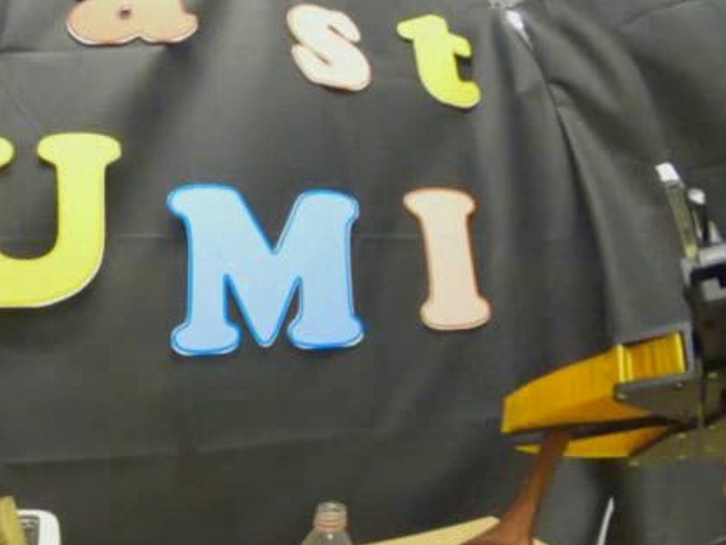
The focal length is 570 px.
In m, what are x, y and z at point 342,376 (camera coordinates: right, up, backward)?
(-0.035, -0.220, -1.052)

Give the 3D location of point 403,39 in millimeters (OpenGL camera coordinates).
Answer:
(163, 627, -1272)

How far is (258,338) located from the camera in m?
0.979

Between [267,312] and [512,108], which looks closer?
[267,312]

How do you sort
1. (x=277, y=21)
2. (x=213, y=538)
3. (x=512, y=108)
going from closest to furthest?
(x=213, y=538) → (x=277, y=21) → (x=512, y=108)

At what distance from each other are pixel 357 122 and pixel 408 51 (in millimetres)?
307

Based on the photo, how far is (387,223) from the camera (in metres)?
1.149

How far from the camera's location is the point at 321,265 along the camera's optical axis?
1060 millimetres

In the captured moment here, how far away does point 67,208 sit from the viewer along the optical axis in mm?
823

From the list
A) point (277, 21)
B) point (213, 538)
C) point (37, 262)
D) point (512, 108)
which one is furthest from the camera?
point (512, 108)

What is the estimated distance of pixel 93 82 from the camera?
88.7 cm

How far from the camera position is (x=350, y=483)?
104.5cm

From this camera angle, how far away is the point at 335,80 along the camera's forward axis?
1153mm

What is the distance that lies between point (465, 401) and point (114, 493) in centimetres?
76.4

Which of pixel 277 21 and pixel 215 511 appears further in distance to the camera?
pixel 277 21

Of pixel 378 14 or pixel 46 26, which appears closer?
pixel 46 26

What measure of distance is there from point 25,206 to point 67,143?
0.148m

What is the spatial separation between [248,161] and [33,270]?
1.501ft

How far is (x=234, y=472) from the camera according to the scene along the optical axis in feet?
3.041

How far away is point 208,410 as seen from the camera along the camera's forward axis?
35.86 inches

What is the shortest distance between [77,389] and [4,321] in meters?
0.179

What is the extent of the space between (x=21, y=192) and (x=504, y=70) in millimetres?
1236

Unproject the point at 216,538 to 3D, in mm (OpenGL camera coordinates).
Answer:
(-230, -557, -901)
